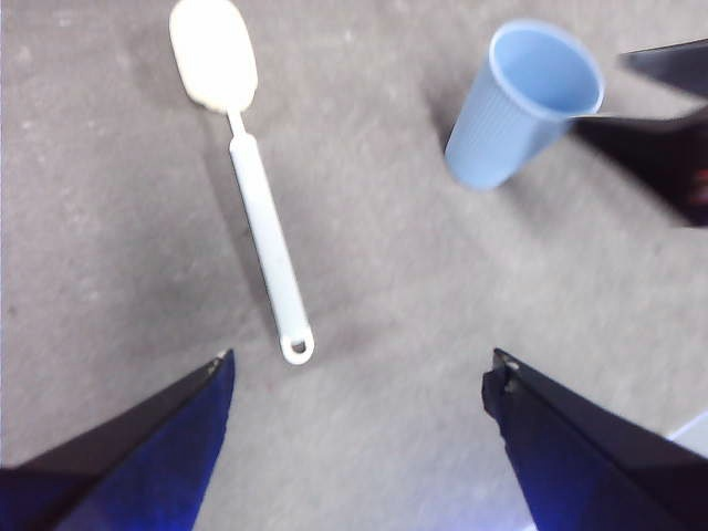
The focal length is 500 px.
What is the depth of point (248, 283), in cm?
34.0
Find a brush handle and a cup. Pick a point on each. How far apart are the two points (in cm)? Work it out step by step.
Brush handle: pixel (277, 266), depth: about 33.4 cm
Cup: pixel (539, 80), depth: about 34.8 cm
Difference across the image: about 22.0 cm
Depth difference = 34.8 - 33.4 = 1.4 cm
Distance = sqrt(difference across the image^2 + depth difference^2) = sqrt(22.0^2 + 1.4^2) = 22.0 cm
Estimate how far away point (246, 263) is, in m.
0.35
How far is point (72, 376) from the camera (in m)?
0.29
